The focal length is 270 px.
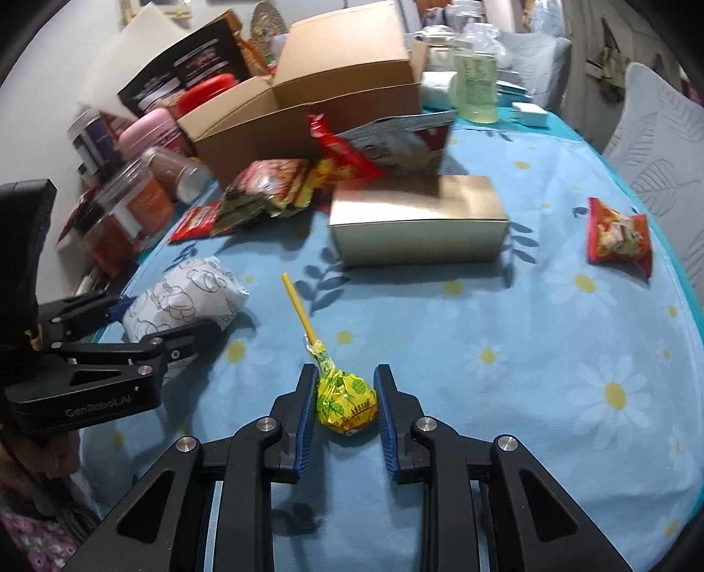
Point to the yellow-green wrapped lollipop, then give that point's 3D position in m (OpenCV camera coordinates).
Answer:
[346, 398], at (0.000, 0.038, 0.099)

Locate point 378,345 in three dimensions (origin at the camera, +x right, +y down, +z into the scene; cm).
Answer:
(1.6, 2.3, 13.5)

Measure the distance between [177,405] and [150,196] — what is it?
258mm

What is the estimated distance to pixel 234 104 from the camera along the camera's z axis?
275mm

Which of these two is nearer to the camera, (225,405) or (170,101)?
(225,405)

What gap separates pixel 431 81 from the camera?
0.299m

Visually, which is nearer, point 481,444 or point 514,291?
point 481,444

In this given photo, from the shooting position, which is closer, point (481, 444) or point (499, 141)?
point (481, 444)

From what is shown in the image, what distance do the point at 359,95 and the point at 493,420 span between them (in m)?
0.229

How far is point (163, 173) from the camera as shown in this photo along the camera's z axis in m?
0.271

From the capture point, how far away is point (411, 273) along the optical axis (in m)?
0.157

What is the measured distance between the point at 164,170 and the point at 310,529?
1.314 ft

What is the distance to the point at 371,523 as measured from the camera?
8.3 centimetres

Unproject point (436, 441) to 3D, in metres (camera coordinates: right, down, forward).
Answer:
(0.026, 0.040, 0.067)

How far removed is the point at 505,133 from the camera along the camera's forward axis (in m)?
0.244

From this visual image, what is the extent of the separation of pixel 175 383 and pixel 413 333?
0.154 metres

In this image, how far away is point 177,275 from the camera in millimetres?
143

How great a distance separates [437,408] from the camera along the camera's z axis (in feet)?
0.354
